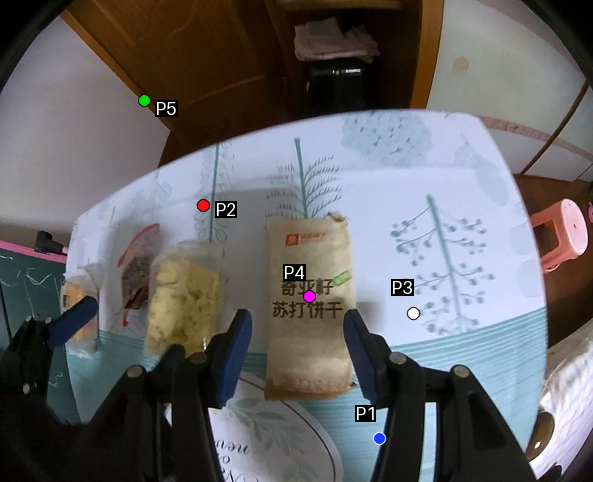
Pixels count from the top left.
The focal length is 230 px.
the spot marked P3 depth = 5.4 inches
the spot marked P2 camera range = 7.7 inches
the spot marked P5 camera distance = 34.2 inches
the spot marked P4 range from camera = 5.5 inches
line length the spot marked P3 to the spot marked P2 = 7.7 inches
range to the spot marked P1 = 4.6 inches
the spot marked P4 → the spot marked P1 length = 4.8 inches
